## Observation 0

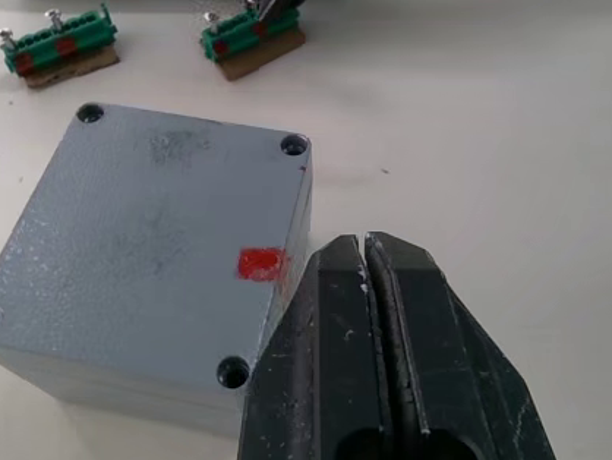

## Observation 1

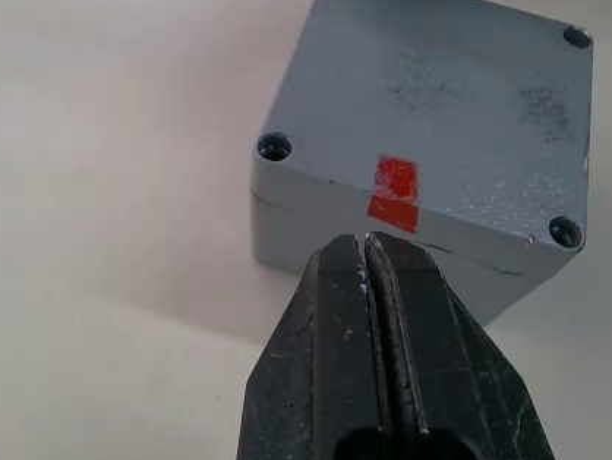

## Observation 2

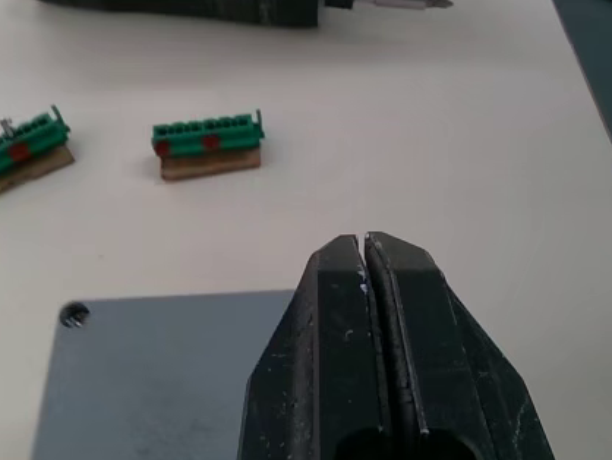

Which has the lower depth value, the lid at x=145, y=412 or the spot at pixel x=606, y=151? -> The lid at x=145, y=412
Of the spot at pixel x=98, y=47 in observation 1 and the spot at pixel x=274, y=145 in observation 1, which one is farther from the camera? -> The spot at pixel x=98, y=47 in observation 1
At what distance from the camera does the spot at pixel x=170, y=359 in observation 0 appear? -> 12.9 cm
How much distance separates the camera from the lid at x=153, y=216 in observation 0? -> 14.8 cm
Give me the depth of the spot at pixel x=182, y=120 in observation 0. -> 16.4 cm
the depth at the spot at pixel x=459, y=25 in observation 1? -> 14.4 cm
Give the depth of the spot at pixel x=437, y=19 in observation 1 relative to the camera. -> 14.4 cm
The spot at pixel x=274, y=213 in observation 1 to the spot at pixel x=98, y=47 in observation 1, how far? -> 10.8 cm
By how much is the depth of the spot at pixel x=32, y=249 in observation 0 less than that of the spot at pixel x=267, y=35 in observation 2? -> 16.0 cm
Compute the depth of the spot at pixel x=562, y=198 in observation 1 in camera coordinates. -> 12.5 cm
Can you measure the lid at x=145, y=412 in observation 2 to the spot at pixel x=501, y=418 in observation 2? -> 9.8 cm
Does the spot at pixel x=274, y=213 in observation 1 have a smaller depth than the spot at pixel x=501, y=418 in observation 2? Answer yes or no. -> No
